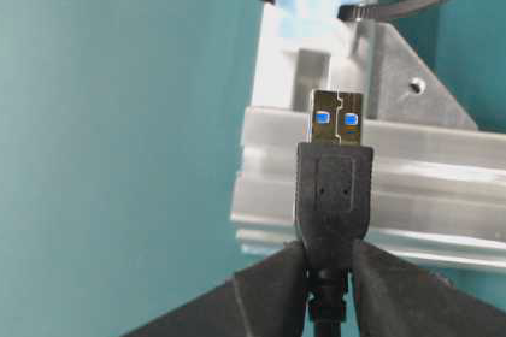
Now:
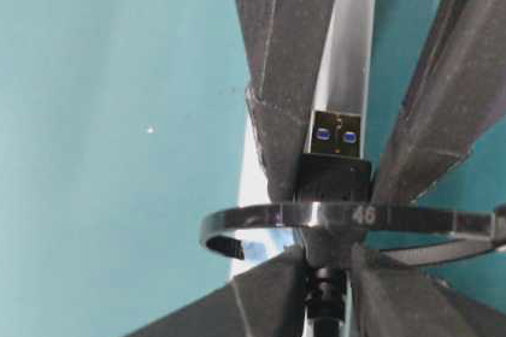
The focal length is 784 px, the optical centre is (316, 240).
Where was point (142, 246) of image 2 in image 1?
[181, 31]
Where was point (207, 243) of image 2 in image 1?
out of view
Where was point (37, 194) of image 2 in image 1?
out of view
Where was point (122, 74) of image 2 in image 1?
out of view
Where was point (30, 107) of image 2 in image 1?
out of view
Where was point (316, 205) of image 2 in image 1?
moved
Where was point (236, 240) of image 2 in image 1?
out of view
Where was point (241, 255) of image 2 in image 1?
[272, 1]
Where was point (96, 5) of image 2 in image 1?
out of view
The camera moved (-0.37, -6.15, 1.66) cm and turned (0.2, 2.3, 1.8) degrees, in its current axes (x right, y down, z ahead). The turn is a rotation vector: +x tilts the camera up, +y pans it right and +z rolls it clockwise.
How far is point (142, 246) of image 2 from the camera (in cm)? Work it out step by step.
Same point in image 1: (181, 31)
Lens distortion: small
Without the rotation = (181, 31) rotated by (-0.2, -2.3, -1.8) degrees = (142, 37)
Disparity in y = 37 - 246 = -209 px
Pixels from centre = 37 - 240 = -203 px
Depth = (focal length * move down - pixels from centre * move ahead) / disparity = (784 * (-6.15) - (-203) * 1.66) / (-209) = (-4821.6 - (-336.98)) / (-209) = -4484.62 / (-209) = 21.5 cm
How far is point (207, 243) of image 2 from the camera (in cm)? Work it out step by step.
Same point in image 1: out of view, so can't triangulate
Estimated depth ≈ 17.3 cm
